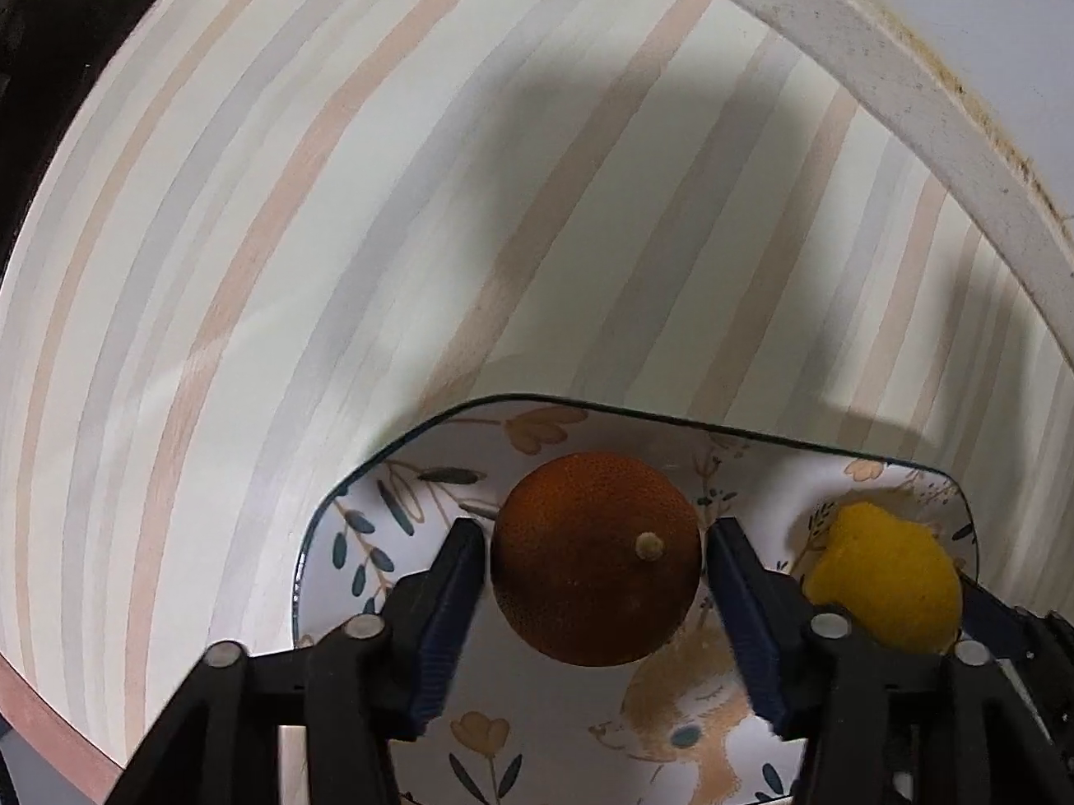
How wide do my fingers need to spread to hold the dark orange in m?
0.049 meters
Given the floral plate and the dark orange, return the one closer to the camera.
the dark orange
